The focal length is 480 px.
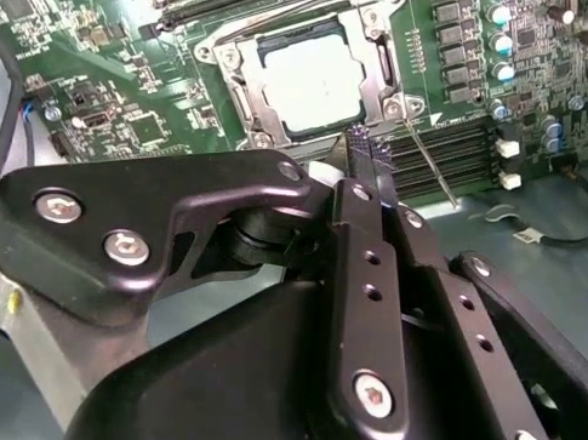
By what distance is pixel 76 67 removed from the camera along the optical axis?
0.779 ft

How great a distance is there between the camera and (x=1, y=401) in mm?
260

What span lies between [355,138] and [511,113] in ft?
0.439

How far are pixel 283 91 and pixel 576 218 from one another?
16.0 centimetres

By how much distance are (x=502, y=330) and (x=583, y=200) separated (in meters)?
0.176

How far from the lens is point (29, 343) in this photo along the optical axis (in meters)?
0.073

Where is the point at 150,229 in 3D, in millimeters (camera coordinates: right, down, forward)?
(-23, 1, 78)

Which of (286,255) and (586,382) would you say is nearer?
(586,382)

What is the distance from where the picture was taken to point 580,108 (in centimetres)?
23.8

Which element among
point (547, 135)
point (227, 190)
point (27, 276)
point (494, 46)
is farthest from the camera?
point (547, 135)

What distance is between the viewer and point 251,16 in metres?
0.217

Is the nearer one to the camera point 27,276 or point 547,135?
point 27,276

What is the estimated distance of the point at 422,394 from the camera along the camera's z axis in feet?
0.249

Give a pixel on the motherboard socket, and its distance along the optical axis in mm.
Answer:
(224, 56), 226 mm

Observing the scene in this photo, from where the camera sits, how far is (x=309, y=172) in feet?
0.425

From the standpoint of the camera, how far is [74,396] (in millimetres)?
66

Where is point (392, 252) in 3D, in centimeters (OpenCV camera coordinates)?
(2.0, 0.7, 9.7)
